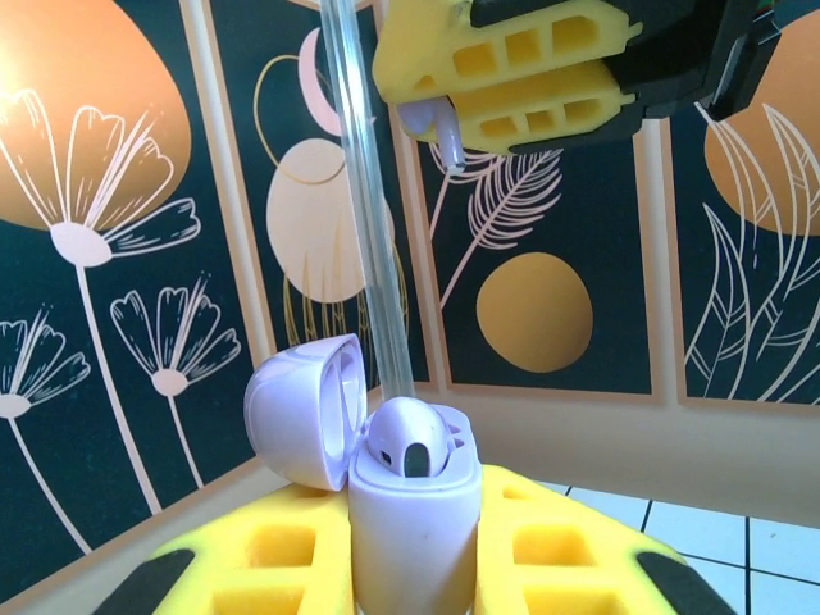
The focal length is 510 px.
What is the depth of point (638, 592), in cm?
5.7
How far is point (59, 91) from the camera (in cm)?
48.4
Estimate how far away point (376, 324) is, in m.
0.87
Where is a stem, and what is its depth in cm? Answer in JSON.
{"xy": [130, 442], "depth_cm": 53.0}
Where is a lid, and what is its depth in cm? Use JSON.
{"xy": [305, 396], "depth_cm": 7.4}
